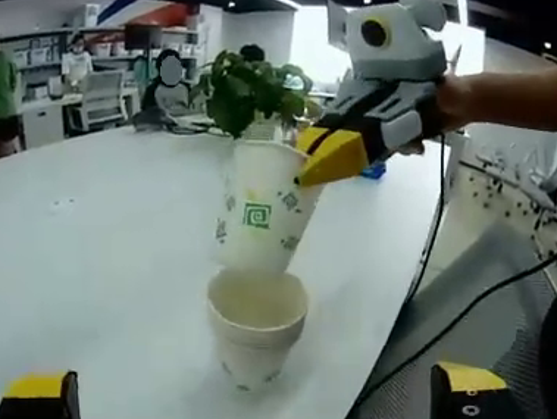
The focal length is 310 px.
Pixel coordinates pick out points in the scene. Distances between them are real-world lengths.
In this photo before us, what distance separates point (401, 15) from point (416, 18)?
0.01 m

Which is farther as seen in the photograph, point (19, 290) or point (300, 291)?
point (19, 290)

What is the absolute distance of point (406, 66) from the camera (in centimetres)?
21.0

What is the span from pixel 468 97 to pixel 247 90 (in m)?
0.65

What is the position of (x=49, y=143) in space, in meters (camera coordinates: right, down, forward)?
(-2.060, -0.643, 2.221)

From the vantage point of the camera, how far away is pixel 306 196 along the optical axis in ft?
0.66

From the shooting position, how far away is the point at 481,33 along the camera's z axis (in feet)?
13.14

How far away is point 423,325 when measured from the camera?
32.0 cm

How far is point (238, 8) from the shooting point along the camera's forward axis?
604.2 centimetres

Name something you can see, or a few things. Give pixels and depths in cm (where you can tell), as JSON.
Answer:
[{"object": "tapered paper cup", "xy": [262, 218], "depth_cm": 19.7}, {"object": "smooth white counter", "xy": [71, 272], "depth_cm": 34.6}, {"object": "open cup", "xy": [254, 325]}]

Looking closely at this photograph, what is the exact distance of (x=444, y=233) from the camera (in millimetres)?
2472

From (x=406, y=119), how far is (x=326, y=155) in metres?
0.07

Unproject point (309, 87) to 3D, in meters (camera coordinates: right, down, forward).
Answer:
(0.095, -0.359, 0.865)

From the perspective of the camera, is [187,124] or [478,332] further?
[187,124]

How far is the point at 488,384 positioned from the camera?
0.07m

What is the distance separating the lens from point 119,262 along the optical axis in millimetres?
386

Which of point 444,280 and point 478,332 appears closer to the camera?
point 478,332

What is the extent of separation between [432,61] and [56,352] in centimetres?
43.3
